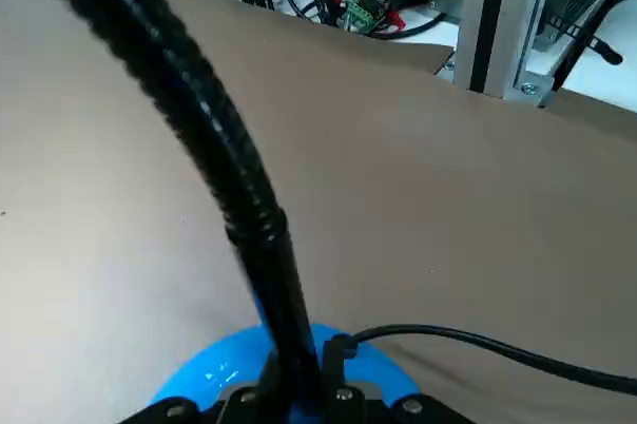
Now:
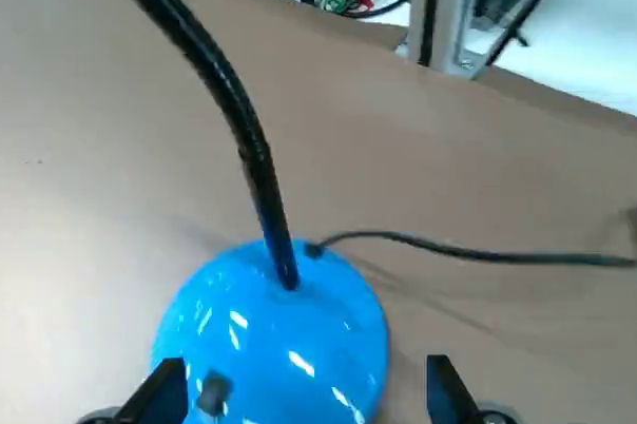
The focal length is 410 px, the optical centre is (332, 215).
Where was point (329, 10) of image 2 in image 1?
[354, 31]
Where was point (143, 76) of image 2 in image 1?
[139, 110]
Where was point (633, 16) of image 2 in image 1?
out of view
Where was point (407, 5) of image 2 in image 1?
[447, 24]
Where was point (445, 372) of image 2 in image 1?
on the gripper
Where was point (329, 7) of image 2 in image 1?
[354, 29]
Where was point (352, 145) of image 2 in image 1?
[393, 192]
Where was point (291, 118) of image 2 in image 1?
[314, 159]
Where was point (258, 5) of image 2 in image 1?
[273, 29]
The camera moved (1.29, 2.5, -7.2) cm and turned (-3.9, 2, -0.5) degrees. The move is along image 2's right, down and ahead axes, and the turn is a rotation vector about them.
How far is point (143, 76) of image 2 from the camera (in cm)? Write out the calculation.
Same point in image 1: (139, 110)
Lens distortion: small
Corrected for the turn = (139, 110) rotated by (3.9, -2, 0.5) degrees = (118, 76)
Shift in x = 118 − 143 = -25 px
Pixels from centre = 118 − 332 = -214 px
Depth = (focal length × move right − pixels from centre × move ahead) / shift = (410 × 1.29 − (-214) × (-7.2)) / (-25) = (528.9 − 1540.8) / (-25) = -1011.9 / (-25) = 40.5 cm
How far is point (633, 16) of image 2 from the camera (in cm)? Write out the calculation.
Same point in image 1: out of view, so can't triangulate
Depth by eye ≈ 39.4 cm
